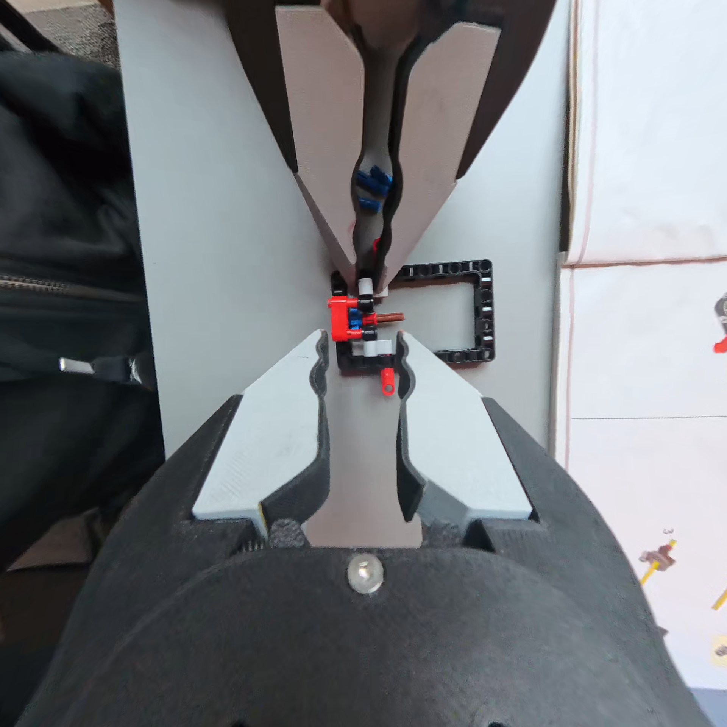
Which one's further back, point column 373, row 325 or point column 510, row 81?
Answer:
point column 373, row 325
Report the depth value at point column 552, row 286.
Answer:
17.0 centimetres
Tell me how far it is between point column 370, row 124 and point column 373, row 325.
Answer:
10.9 centimetres
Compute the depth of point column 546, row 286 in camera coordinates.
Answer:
17.0 centimetres
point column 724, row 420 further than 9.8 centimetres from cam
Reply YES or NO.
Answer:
YES
